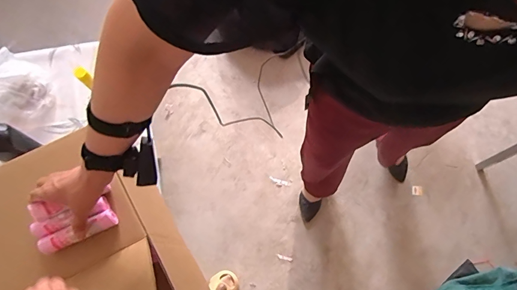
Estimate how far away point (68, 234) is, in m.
0.569
